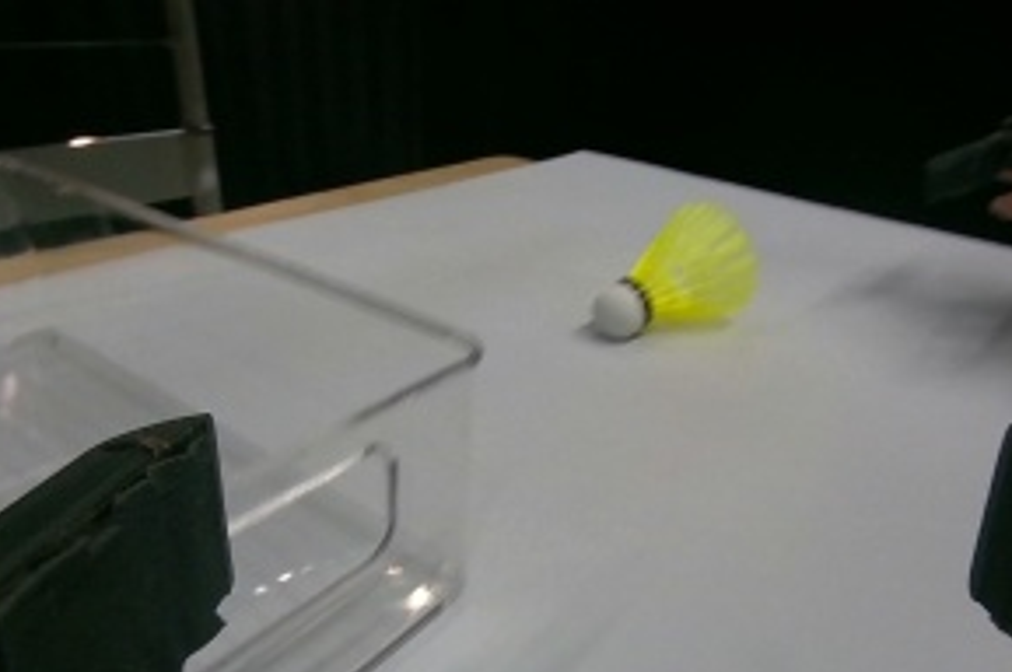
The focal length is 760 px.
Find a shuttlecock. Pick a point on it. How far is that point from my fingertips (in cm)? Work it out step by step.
Where the fingertips would meet: pixel (593, 470), depth ≈ 11.4 cm
Shuttlecock: pixel (684, 285), depth ≈ 38.2 cm
Forward = object depth - fingertip depth = 38.2 - 11.4 = 26.8 cm
Right of the fingertips ≈ 6.8 cm
Down from the fingertips ≈ -7.6 cm
Total distance = sqrt(forward^2 + right^2 + down^2) = sqrt(26.8^2 + 6.8^2 + (-7.6)^2) = 28.7 cm
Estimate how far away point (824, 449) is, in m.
0.311
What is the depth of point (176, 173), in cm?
169.6
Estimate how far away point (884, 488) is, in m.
0.290
